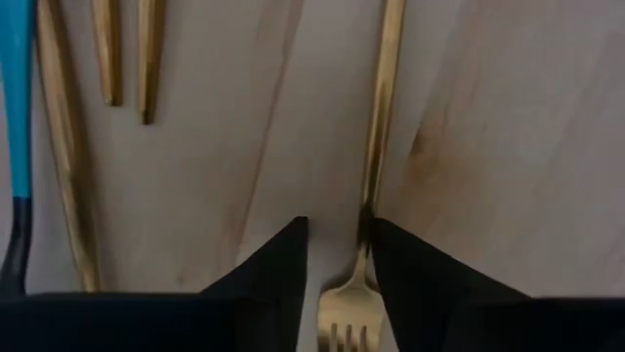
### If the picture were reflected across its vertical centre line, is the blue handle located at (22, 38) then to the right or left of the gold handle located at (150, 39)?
right

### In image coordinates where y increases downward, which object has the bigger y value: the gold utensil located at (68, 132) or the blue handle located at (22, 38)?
the gold utensil

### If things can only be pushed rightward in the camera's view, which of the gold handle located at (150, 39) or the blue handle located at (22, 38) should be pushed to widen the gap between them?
the gold handle

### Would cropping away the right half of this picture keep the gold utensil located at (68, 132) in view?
yes

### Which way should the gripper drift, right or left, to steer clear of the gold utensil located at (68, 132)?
right

